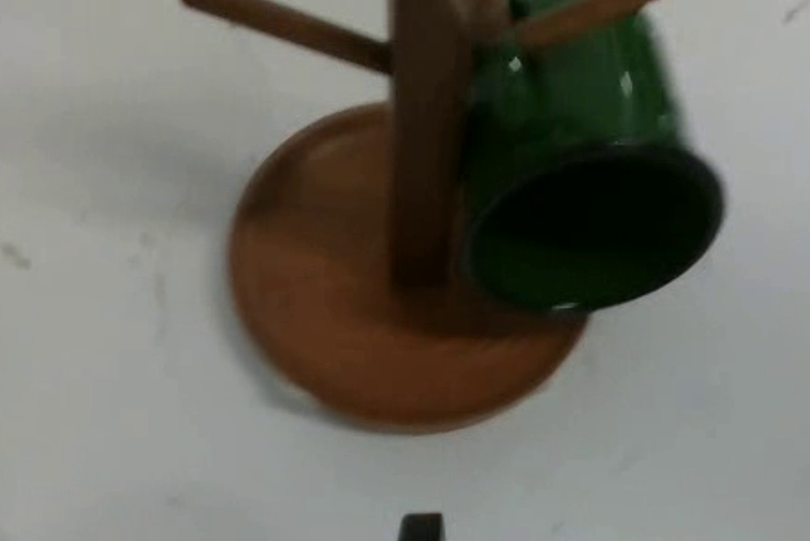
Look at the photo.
Q: I'd like to know the width of the green mug at (x=596, y=206). Tell me briefly.
A: 73 mm or so.
Q: How far away from the viewer does the green mug at (x=596, y=206) sit? Tell me briefly.
A: I'd say 423 mm.
